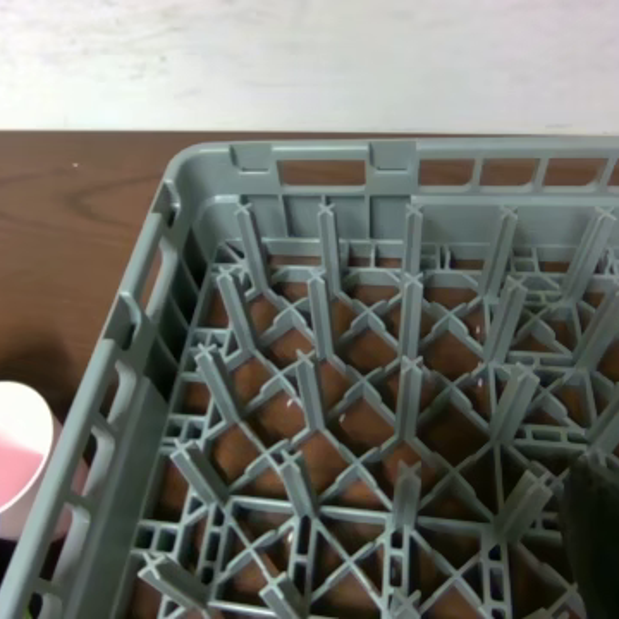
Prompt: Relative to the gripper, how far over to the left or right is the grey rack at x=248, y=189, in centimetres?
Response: Left 2.4 cm

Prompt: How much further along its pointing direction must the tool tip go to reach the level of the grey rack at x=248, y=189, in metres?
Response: 0.331 m

